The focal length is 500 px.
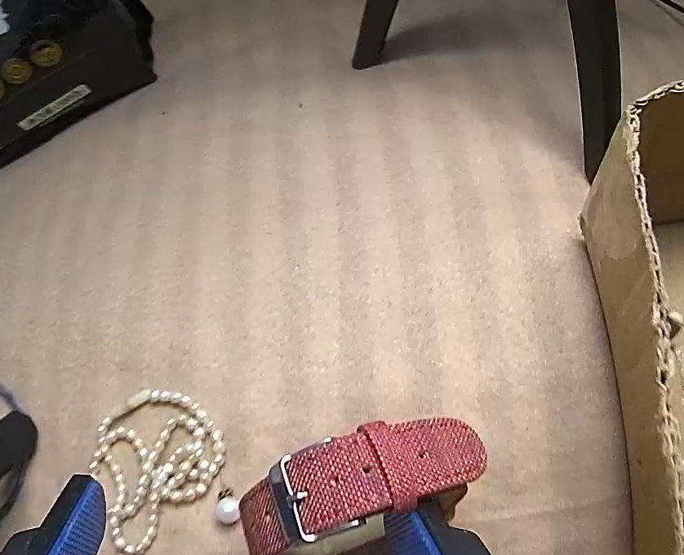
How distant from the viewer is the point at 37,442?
17.2 cm

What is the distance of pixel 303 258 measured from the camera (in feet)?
0.596

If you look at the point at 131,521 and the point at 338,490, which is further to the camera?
the point at 131,521

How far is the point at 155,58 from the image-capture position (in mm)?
254

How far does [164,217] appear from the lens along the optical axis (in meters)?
0.204

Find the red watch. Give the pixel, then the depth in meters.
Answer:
(361, 485), 0.102 meters

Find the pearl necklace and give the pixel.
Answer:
(156, 477)

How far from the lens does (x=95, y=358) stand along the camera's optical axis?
182 millimetres

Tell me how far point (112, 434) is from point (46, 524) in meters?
0.090

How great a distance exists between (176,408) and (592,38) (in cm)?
19.3

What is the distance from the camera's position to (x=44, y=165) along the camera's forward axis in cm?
24.2

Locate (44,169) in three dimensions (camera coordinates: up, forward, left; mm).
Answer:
(66, 239, 160)

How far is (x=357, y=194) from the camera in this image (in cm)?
18.9

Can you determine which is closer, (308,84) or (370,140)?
(370,140)

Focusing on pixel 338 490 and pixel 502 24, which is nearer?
pixel 338 490

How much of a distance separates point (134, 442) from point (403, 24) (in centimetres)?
22.2

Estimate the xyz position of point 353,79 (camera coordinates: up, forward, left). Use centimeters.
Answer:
(8.9, 21.5, -0.8)

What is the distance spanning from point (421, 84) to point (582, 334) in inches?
4.81

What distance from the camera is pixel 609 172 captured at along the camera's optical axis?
118mm
